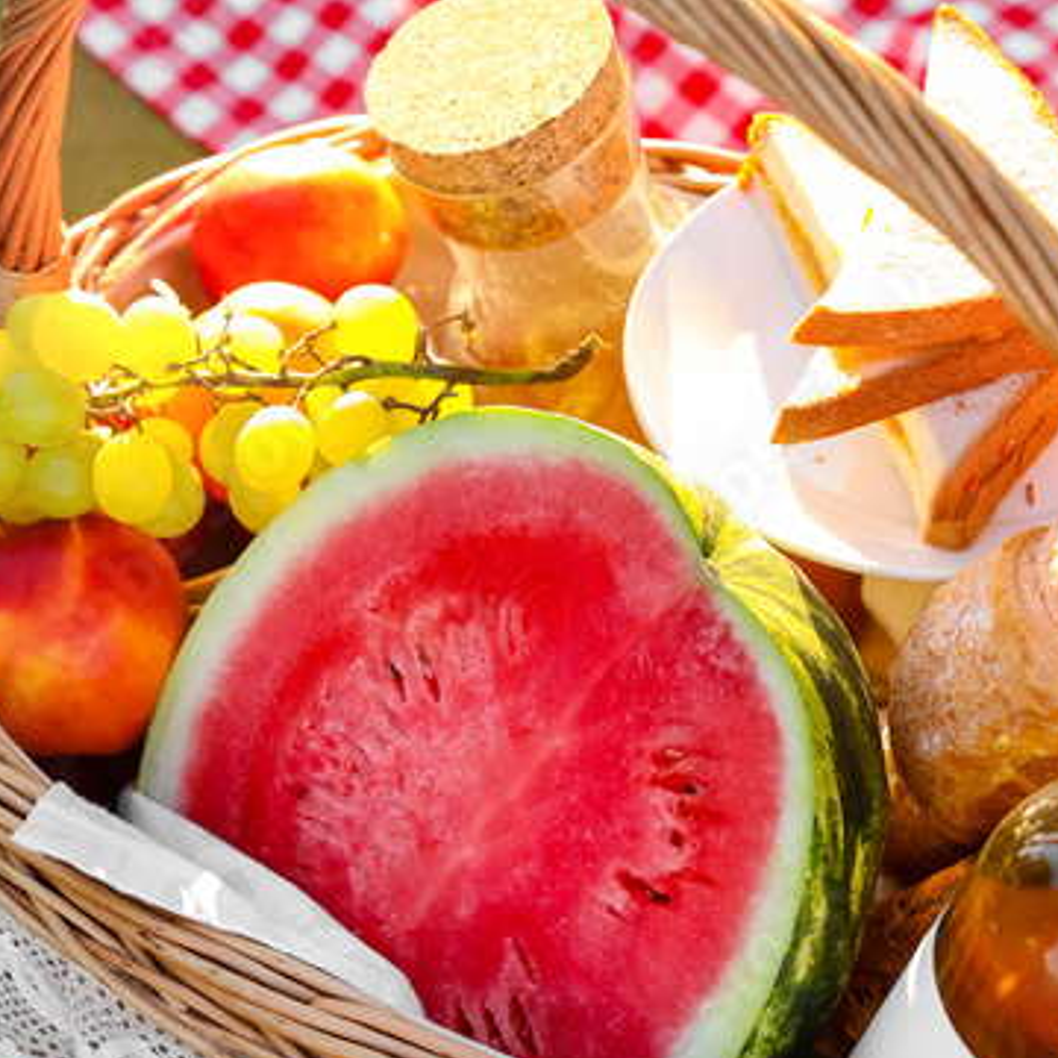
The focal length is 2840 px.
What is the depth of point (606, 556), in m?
0.735
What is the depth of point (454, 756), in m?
0.743
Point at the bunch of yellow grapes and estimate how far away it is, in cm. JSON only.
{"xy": [168, 404], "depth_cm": 82.2}
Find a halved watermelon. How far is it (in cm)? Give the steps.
Location: (548, 756)
Opposite edges: (265, 533), (836, 991)
Apparent span = √((836 - 265)² + (991 - 533)²) = 732 px
Actual span ≈ 18.9 cm
Depth = focal length · actual span / apparent span = 2840 · 18.9 / 732 = 73.3 cm
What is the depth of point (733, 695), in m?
0.713
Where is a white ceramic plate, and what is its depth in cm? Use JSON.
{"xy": [847, 480], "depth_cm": 84.1}
